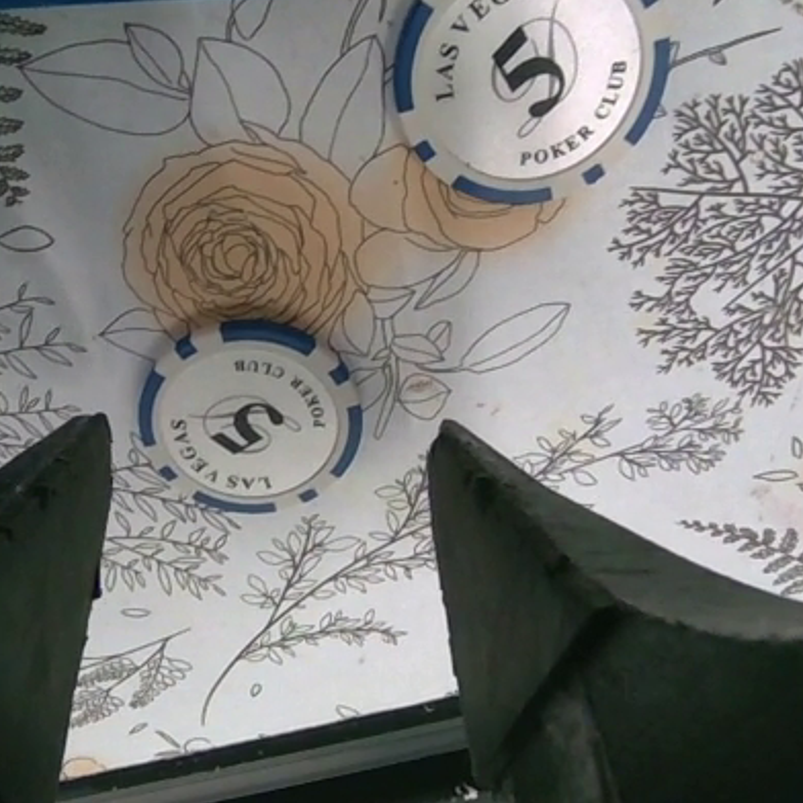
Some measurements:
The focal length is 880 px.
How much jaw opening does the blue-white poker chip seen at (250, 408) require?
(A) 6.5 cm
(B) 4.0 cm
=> (B) 4.0 cm
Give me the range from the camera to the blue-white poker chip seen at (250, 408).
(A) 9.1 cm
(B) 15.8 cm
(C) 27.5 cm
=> (B) 15.8 cm
